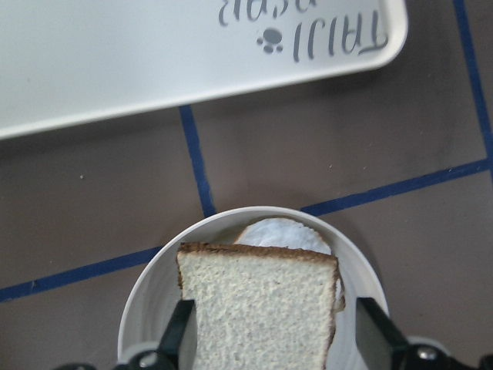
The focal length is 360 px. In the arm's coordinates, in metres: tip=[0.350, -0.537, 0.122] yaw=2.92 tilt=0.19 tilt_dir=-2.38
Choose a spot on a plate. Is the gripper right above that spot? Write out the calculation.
Plate: pixel (155, 296)
Spot straight below the gripper: (253, 277)
Error right in the image ≈ -0.069 m
Error up in the image ≈ -0.016 m
Image right, in the arm's axes = (cos(yaw), sin(yaw)) = (cos(2.92), sin(2.92)) = (-0.976, 0.220)
Image up, in the arm's axes = (-sin(yaw), cos(yaw)) = (-0.220, -0.976)
Move = error right × image right + error up × image up = -0.069 × (-0.976, 0.220) + (-0.016) × (-0.220, -0.976) = (0.071, 0.000) m
New position = tip + move = (0.350, -0.537) + (0.071, 0.000) = (0.421, -0.537) m
Length of the move = √(0.071² + 0.000²) = 0.071 m
Lined up (within 0.02 m)? 0.071 ≥ 0.02, so no
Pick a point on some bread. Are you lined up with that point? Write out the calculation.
Bread: pixel (264, 300)
Spot straight below the gripper: (253, 277)
Error right in the image ≈ 0.008 m
Error up in the image ≈ -0.016 m
Image right, in the arm's axes = (cos(yaw), sin(yaw)) = (cos(2.92), sin(2.92)) = (-0.976, 0.220)
Image up, in the arm's axes = (-sin(yaw), cos(yaw)) = (-0.220, -0.976)
Move = error right × image right + error up × image up = 0.008 × (-0.976, 0.220) + (-0.016) × (-0.220, -0.976) = (-0.004, 0.017) m
New position = tip + move = (0.350, -0.537) + (-0.004, 0.017) = (0.346, -0.520) m
Length of the move = √((-0.004)² + 0.017²) = 0.017 m
Lined up (within 0.02 m)? 0.017 < 0.02, so yes
